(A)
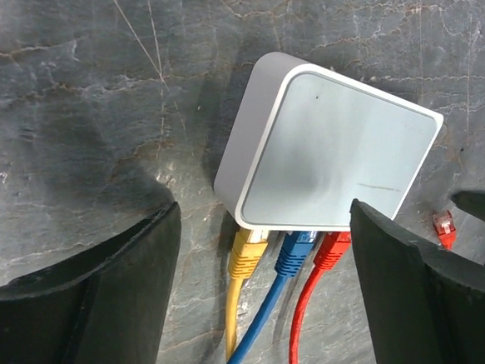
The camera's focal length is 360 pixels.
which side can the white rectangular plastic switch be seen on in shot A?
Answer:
Right
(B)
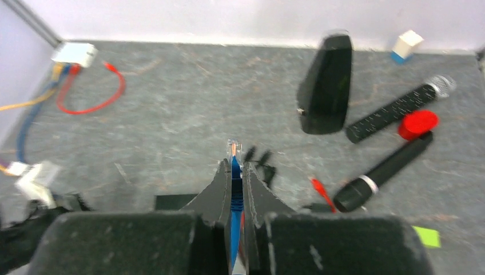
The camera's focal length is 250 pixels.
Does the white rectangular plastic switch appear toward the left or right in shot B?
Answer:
Left
